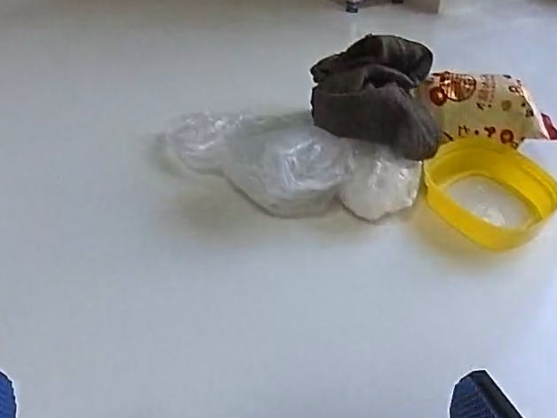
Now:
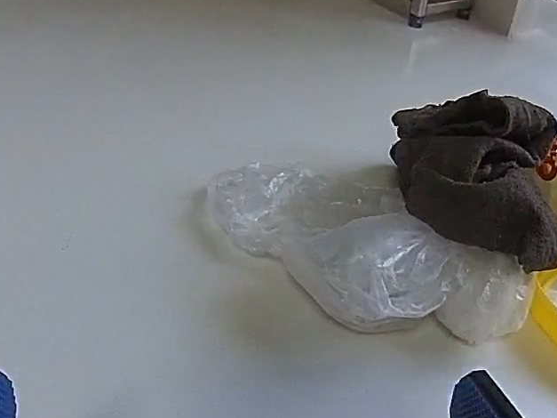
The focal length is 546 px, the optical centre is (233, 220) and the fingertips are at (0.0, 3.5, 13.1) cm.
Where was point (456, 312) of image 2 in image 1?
[352, 192]
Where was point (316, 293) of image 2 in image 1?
[249, 191]
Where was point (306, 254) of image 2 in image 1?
[234, 156]
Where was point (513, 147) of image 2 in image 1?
[391, 70]
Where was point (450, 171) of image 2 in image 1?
[340, 90]
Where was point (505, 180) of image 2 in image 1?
[379, 89]
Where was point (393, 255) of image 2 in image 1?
[295, 146]
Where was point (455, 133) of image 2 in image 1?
[350, 68]
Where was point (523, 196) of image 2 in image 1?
[392, 97]
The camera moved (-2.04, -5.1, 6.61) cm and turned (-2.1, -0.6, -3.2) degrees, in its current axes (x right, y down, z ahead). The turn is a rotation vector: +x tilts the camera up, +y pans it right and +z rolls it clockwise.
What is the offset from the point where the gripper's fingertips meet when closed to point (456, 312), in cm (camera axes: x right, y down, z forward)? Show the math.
Match in image 1: (352, 192)
Lens distortion: large, but it mostly cancels out here
With the camera's turn undone = (352, 192) rotated by (2.1, 0.6, 3.2) degrees = (360, 179)
Shift in y = 179 - 312 = -133 px
Pixels from centre = 179 - 220 = -41 px
Depth = (focal length × move down - pixels from centre × move ahead) / shift = (546 × (-5.1) - (-41) × 6.61) / (-133) = (-2784.6 - (-271.01)) / (-133) = -2513.59 / (-133) = 18.9 cm
Right of the camera ≈ 8.3 cm
Down from the camera ≈ 3.4 cm
From the fingertips = (right, down, depth) - fingertips = (8.3, 3.4, 18.9) - (0.0, 3.5, 13.1) = (8.3, -0.1, 5.8) cm
Between the fingers? no
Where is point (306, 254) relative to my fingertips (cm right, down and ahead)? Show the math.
Match in image 1: (234, 156)
Lens distortion: small
With the camera's turn undone = (234, 156) rotated by (2.1, 0.6, 3.2) degrees = (244, 136)
Shift in y = 136 - 254 = -118 px
Pixels from centre = 136 - 220 = -84 px
Depth = (focal length × move down - pixels from centre × move ahead) / shift = (546 × (-5.1) - (-84) × 6.61) / (-118) = (-2784.6 - (-555.24)) / (-118) = -2229.36 / (-118) = 18.9 cm
Right of the camera = (x - centre x) × depth / focal length = (306 - 233) × 18.9 / 546 = 2.5 cm
Down from the camera = (y - centre y) × depth / focal length = (254 - 220) × 18.9 / 546 = 1.2 cm
From the fingertips = (right, down, depth) - fingertips = (2.5, 1.2, 18.9) - (0.0, 3.5, 13.1) = (2.5, -2.3, 5.8) cm
Between the fingers? no
